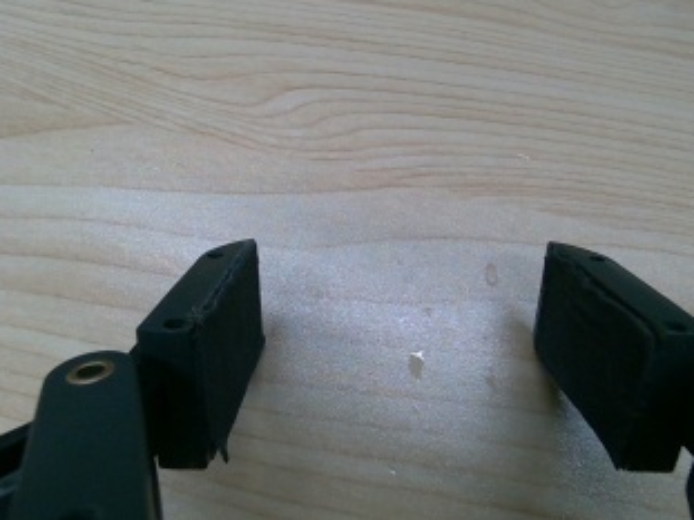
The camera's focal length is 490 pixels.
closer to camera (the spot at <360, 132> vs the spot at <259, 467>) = spot at <259, 467>
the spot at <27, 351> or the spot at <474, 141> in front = spot at <27, 351>
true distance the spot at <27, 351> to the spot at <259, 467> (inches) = 2.3
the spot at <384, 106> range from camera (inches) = 5.5
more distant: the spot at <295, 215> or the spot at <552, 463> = spot at <295, 215>
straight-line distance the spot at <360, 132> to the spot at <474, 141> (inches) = 1.2
